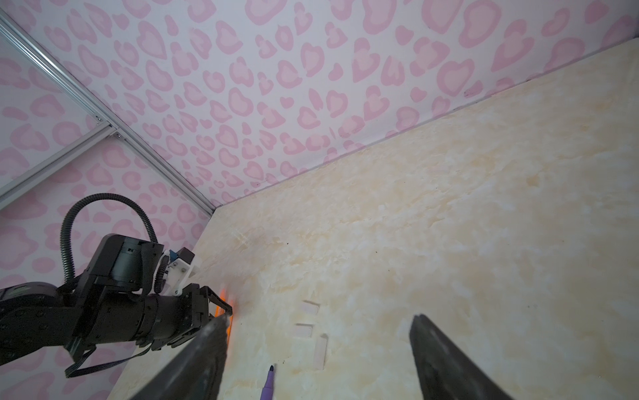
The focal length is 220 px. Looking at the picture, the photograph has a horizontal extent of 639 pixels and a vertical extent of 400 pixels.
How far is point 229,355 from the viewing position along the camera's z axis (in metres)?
0.400

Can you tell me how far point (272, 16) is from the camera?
0.479 m

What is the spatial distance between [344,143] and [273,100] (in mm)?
226

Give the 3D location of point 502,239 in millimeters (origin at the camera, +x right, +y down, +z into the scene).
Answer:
(245, 48, 294)

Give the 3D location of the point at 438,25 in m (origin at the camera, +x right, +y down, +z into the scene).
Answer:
(0.243, -0.327, 0.446)

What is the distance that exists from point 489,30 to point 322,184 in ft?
1.479

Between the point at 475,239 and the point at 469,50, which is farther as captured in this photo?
the point at 469,50

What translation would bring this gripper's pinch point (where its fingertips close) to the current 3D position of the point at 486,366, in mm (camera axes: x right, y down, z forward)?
(173, 107, 133)

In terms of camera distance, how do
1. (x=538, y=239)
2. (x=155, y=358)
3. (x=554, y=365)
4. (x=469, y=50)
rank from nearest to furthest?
(x=554, y=365), (x=538, y=239), (x=469, y=50), (x=155, y=358)

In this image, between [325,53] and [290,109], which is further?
[290,109]

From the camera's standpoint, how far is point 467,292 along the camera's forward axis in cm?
27.7

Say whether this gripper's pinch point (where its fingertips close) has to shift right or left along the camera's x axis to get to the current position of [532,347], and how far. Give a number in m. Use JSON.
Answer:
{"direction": "right", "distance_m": 0.213}

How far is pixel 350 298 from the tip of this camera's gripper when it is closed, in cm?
27.7

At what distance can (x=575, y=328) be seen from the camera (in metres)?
0.214

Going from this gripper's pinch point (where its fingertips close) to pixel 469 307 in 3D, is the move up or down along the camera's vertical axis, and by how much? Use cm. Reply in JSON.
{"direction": "down", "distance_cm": 6.7}

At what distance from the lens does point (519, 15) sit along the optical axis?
0.419m

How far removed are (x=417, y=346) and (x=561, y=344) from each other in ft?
0.790

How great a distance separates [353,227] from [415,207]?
0.120 meters

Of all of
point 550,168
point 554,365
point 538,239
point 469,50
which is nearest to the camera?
point 554,365

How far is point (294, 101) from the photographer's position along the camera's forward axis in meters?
0.590

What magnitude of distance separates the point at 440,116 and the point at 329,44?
30.7 centimetres

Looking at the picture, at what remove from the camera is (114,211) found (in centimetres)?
66.2

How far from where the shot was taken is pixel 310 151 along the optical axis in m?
0.683

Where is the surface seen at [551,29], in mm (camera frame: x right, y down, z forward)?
(448, -305, 424)

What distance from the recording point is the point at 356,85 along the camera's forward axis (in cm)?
54.1

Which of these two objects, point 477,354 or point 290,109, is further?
point 290,109

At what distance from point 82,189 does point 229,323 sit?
563mm
